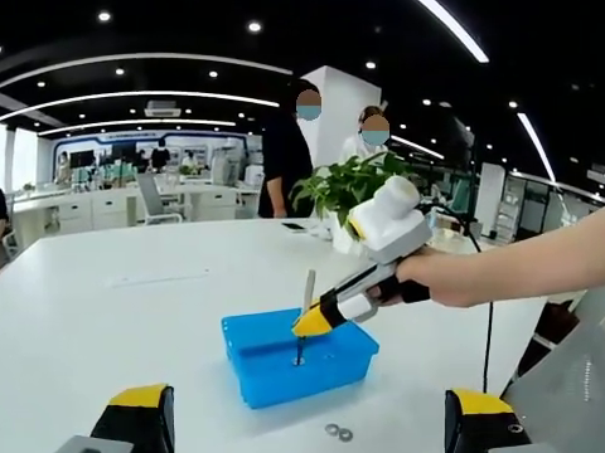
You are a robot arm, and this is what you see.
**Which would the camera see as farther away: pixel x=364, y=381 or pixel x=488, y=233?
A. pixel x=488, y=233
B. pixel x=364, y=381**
A

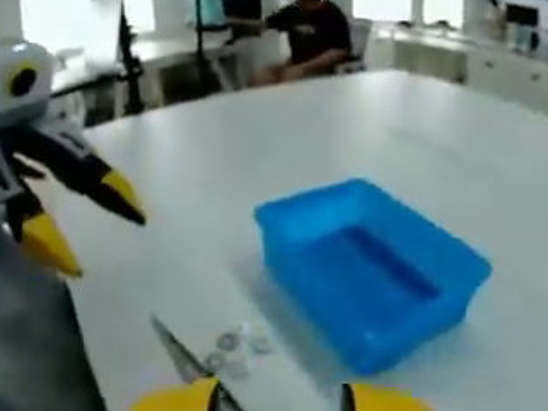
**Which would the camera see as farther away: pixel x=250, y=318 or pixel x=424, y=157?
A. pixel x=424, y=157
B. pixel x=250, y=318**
A

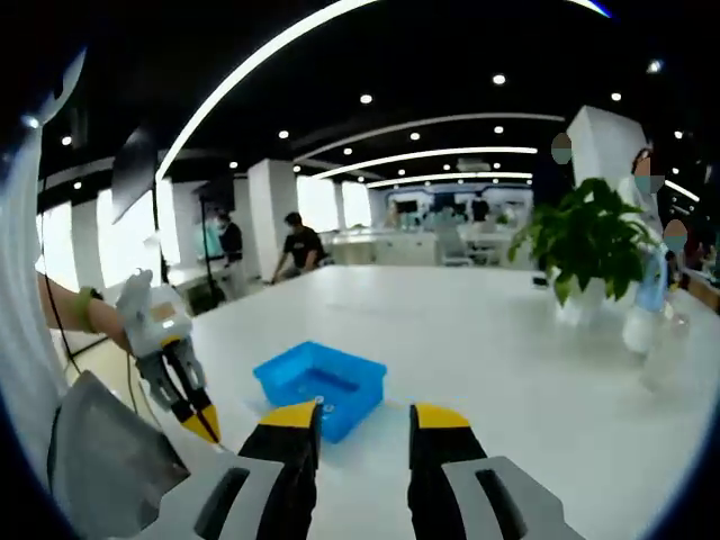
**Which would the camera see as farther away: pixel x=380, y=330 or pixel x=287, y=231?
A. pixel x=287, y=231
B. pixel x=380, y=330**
A

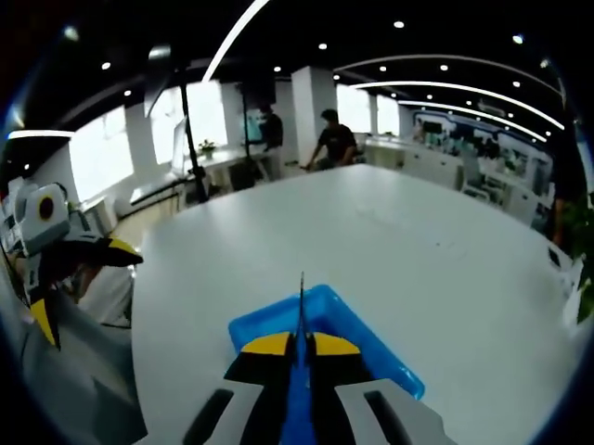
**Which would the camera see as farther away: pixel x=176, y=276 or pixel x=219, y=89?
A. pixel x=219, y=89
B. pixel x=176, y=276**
A

